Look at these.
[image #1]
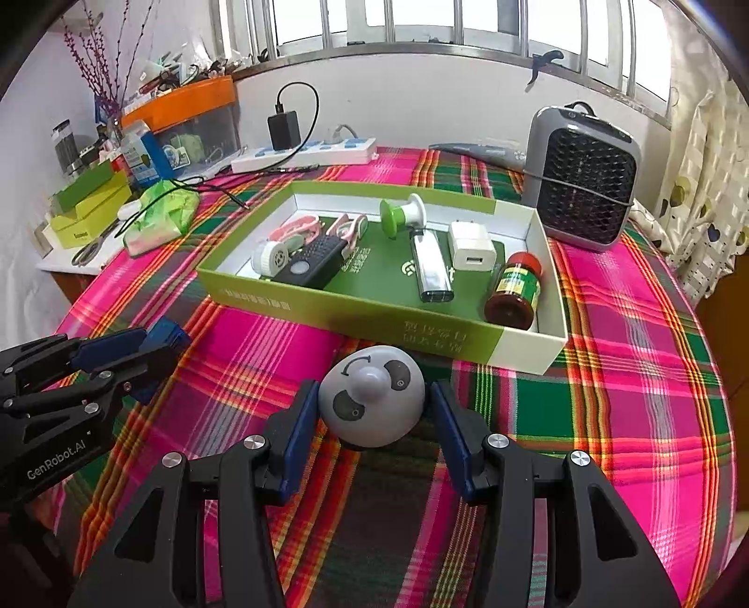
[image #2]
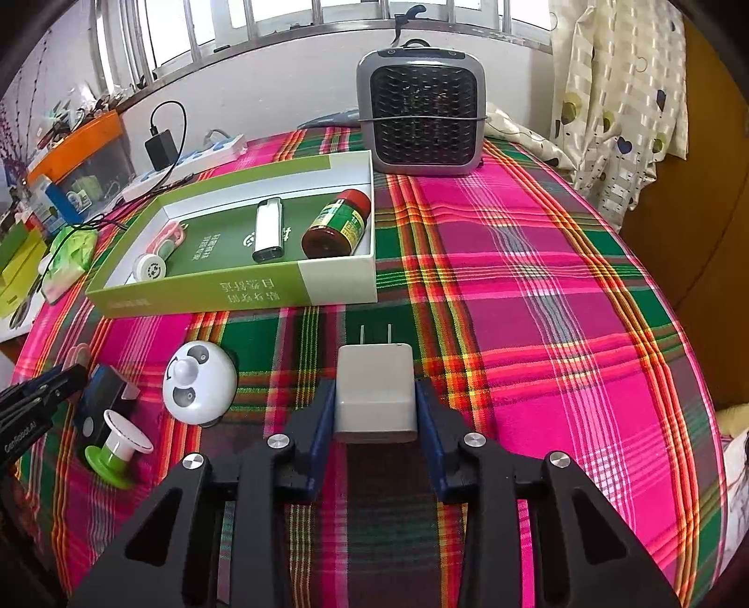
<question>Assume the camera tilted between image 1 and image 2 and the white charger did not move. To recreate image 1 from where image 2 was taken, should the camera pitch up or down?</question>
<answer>down</answer>
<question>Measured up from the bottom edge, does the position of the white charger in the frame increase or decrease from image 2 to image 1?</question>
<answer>increase</answer>
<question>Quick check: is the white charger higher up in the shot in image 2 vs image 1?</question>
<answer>no</answer>
